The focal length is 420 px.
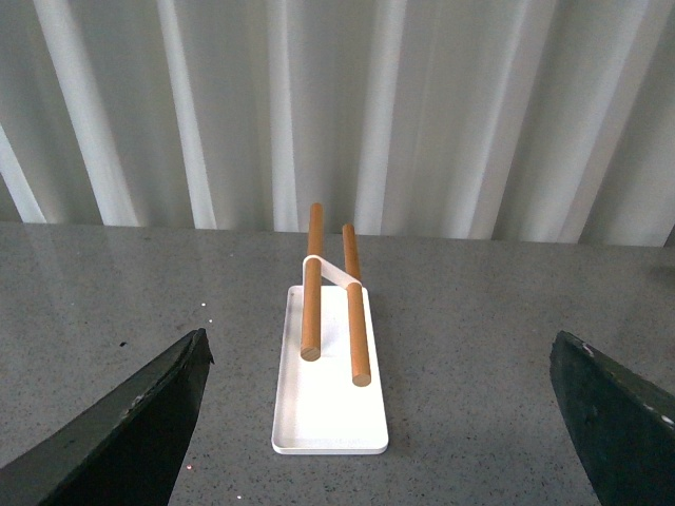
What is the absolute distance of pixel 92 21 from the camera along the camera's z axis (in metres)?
0.557

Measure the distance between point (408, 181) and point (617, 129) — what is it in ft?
1.034

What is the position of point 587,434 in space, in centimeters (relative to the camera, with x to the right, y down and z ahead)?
(5.2, 3.6, 8.6)

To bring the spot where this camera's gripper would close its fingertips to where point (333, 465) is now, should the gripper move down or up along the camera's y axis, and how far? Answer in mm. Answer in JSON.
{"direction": "down", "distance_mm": 160}

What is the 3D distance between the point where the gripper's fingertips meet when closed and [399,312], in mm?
467

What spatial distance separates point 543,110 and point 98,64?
0.656 meters

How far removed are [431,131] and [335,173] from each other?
0.167 m

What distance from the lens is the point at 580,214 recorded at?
28.26 inches

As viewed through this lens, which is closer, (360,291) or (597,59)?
(360,291)

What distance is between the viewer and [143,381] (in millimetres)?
78

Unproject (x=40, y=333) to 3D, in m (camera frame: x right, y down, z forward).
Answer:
(-0.355, 0.089, 0.499)

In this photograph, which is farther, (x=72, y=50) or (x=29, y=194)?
(x=29, y=194)

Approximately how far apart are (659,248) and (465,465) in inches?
25.39

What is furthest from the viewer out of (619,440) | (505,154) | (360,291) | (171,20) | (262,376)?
(505,154)

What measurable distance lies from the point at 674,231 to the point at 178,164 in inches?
34.92

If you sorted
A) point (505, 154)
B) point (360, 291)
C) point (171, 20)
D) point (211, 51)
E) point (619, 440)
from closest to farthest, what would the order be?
point (619, 440) → point (360, 291) → point (171, 20) → point (211, 51) → point (505, 154)

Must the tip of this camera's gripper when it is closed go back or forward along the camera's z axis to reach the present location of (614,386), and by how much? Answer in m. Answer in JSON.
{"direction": "back", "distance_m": 0.023}

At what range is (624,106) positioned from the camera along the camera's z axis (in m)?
0.600

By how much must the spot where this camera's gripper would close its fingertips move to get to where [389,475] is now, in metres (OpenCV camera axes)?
(0.036, 0.166, 0.261)

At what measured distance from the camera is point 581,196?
687 millimetres

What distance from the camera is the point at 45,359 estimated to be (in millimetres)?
463

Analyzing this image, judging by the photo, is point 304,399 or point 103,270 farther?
point 103,270

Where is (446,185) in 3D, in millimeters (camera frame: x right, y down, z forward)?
(185, -126, 714)

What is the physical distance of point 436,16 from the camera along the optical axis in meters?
0.560

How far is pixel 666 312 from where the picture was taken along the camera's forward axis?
58.8 centimetres

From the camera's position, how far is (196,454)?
0.373 m

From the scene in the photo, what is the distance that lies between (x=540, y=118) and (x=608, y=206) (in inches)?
8.85
